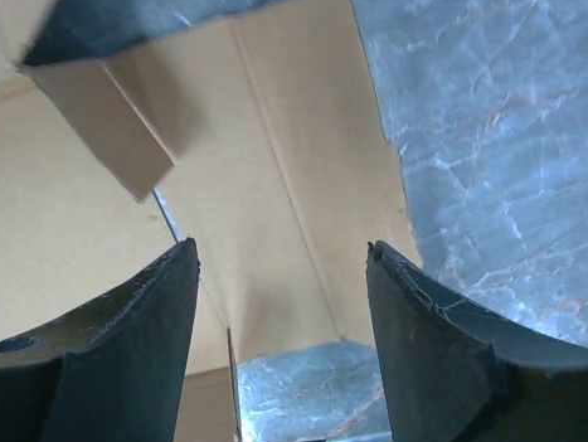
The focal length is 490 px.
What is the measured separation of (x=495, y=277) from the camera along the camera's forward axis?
26.5 centimetres

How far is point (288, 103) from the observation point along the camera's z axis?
0.731 feet

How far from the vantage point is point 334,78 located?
218 mm

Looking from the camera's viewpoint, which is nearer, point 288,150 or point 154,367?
point 154,367

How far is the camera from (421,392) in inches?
3.62

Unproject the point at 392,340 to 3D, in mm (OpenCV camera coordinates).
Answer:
(23, 27, 115)

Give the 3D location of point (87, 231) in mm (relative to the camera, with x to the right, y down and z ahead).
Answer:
(-105, 5, 248)

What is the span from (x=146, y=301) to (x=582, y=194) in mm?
229

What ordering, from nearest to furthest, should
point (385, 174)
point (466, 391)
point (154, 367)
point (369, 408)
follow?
point (466, 391)
point (154, 367)
point (385, 174)
point (369, 408)

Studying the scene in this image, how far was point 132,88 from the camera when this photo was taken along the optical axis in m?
0.22

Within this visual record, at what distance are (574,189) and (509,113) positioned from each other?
5.5cm

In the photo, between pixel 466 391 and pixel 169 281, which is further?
pixel 169 281

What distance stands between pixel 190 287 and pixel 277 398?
0.19 m

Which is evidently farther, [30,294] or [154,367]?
[30,294]

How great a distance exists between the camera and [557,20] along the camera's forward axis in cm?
20.9

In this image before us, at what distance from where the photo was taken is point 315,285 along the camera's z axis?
0.869 ft

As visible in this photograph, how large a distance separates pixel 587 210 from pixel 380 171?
0.11m

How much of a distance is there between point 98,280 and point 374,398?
17.4 cm

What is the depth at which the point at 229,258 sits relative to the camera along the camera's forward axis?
0.844 ft

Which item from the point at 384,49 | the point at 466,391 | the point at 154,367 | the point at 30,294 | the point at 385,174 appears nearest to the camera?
the point at 466,391

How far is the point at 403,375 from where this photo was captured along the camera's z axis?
0.344ft

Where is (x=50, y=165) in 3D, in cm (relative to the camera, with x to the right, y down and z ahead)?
(-11.7, -2.7, 23.3)
